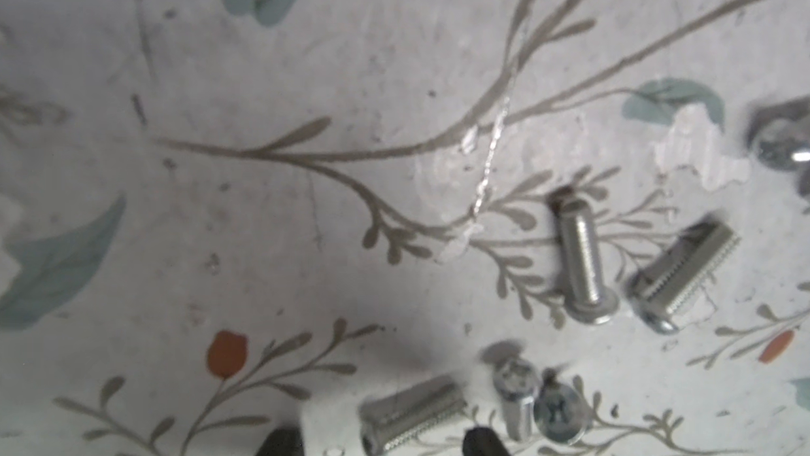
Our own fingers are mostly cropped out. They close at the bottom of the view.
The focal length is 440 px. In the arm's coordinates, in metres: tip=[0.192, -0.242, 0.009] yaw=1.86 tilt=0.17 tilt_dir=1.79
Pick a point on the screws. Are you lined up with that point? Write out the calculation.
Screws: pixel (414, 416)
Spot straight below the gripper: (389, 440)
Error right in the picture ≈ 0.007 m
Error up in the picture ≈ 0.004 m
Picture right, in the arm's axes = (cos(yaw), sin(yaw)) = (cos(1.86), sin(1.86)) = (-0.285, 0.958)
Picture up, in the arm's axes = (-sin(yaw), cos(yaw)) = (-0.958, -0.285)
Move = error right · picture right + error up · picture up = 0.007 · (-0.285, 0.958) + 0.004 · (-0.958, -0.285) = (-0.006, 0.006) m
Goal = tip + move = (0.192, -0.242) + (-0.006, 0.006) = (0.186, -0.236) m
Length of the move = √((-0.006)² + 0.006²) = 0.008 m
Lined up (within 0.02 m)? 0.008 < 0.02, so yes
